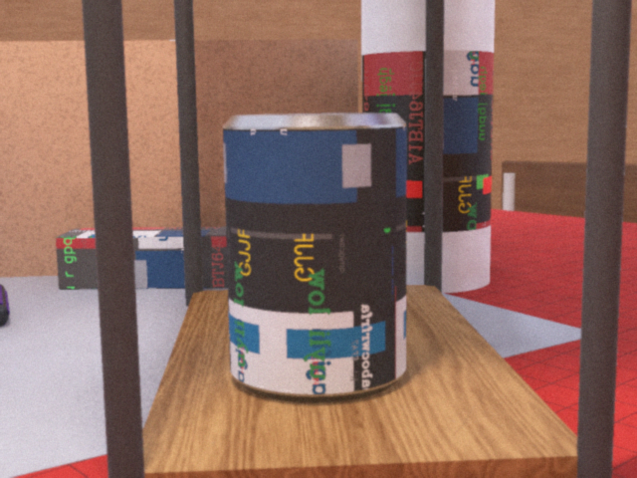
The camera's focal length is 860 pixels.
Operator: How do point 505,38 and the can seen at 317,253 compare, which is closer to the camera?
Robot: can seen at 317,253
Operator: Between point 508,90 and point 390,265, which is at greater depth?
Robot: point 508,90
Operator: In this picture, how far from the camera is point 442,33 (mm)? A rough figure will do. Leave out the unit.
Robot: 515
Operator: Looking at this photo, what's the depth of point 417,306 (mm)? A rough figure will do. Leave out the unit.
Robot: 486
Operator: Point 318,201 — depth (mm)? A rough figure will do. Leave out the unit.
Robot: 314
